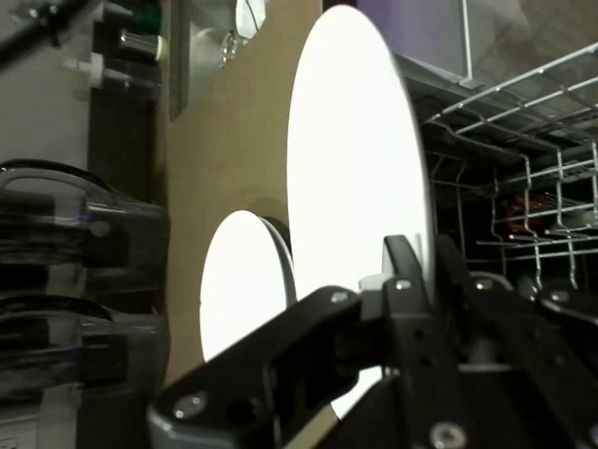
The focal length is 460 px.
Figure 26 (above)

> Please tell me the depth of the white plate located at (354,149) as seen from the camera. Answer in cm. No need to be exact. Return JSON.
{"value_cm": 25}
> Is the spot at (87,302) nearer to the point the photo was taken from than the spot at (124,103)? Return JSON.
{"value": true}
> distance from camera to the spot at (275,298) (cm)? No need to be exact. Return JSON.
{"value_cm": 38}
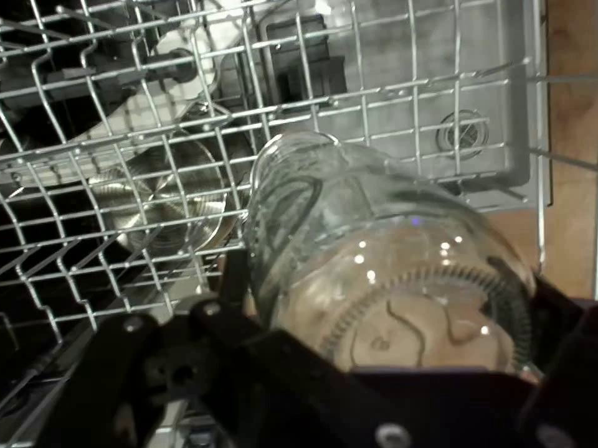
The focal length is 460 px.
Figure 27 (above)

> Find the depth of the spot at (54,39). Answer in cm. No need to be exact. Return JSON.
{"value_cm": 39}
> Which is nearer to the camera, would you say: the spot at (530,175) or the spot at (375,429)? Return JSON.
{"value": "spot at (375,429)"}
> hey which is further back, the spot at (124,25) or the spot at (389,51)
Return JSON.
{"value": "spot at (389,51)"}
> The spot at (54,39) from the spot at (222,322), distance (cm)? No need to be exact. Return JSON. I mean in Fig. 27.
{"value_cm": 38}
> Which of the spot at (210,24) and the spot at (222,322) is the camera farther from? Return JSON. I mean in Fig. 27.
{"value": "spot at (210,24)"}
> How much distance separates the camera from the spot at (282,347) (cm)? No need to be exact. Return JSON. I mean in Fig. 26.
{"value_cm": 10}
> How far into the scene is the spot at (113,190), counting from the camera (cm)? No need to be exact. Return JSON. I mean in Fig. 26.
{"value_cm": 75}
